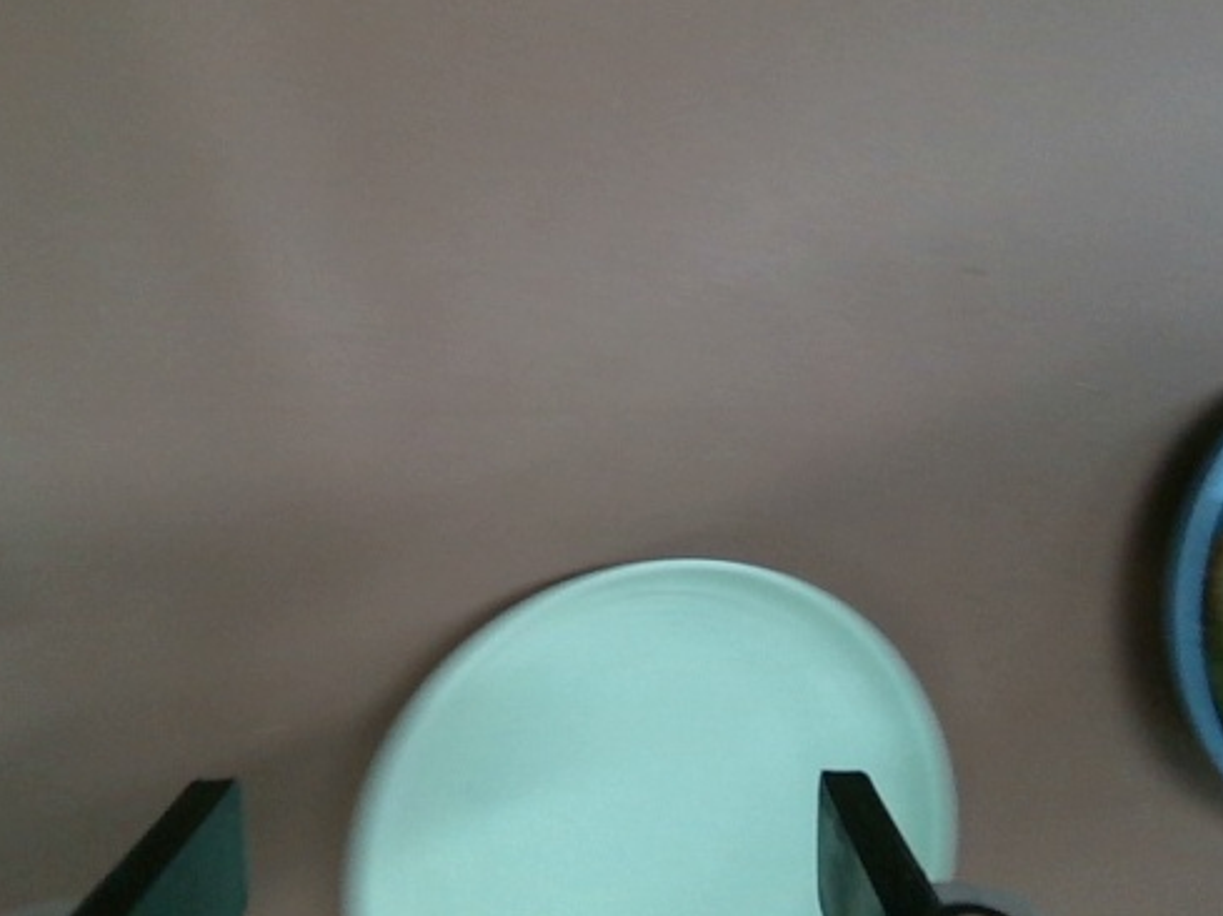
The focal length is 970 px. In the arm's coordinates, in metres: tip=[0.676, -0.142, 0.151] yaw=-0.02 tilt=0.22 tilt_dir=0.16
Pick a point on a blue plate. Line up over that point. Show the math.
Blue plate: pixel (1199, 571)
Where the gripper would land: (465, 598)
Offset right in the image ≈ 0.273 m
Offset up in the image ≈ -0.004 m
Image right, in the arm's axes = (cos(yaw), sin(yaw)) = (cos(-0.02), sin(-0.02)) = (1.000, -0.020)
Image up, in the arm's axes = (-sin(yaw), cos(yaw)) = (0.020, 1.000)
Move = offset right × image right + offset up × image up = 0.273 × (1.000, -0.020) + (-0.004) × (0.020, 1.000) = (0.273, -0.009) m
Target = tip + move = (0.676, -0.142) + (0.273, -0.009) = (0.949, -0.151) m
Length of the move = √(0.273² + (-0.009)²) = 0.273 m
Lined up before the move (within 0.02 m)? 0.273 ≥ 0.02, so no
